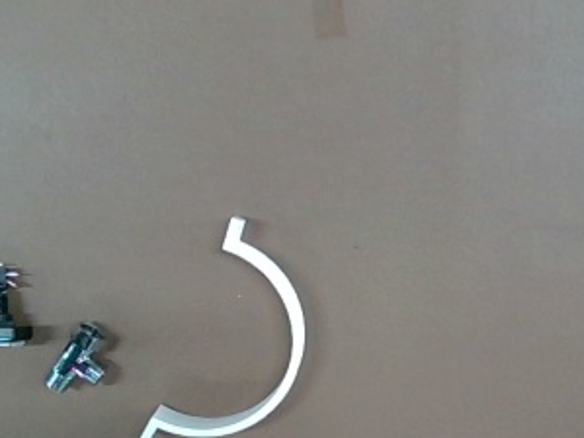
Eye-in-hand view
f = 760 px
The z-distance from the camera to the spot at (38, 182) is 62.0 cm.
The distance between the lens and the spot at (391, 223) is 59.4 cm.
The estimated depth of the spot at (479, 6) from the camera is 57.7 cm.
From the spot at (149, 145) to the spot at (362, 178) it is 16.8 cm.
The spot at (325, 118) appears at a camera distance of 59.4 cm.
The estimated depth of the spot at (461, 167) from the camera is 58.6 cm.
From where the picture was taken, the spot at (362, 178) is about 59.4 cm away.
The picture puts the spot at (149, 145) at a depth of 60.9 cm.
